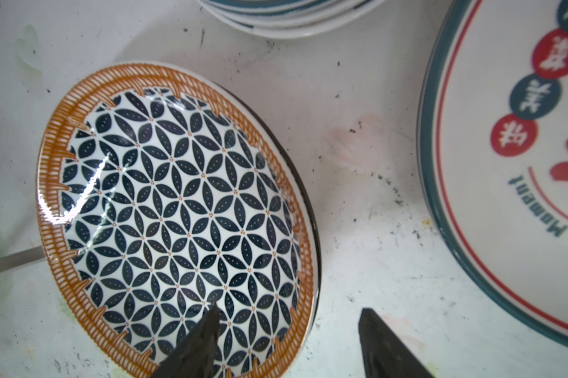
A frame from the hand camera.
Where along the depth axis is the red-character plate at column 518, row 130, counting from the camera? Roughly is fine. Answer: 4 inches
How far should you strafe to line up with the red-character plate at column 518, row 130? Roughly is fine. Answer: 4 inches right
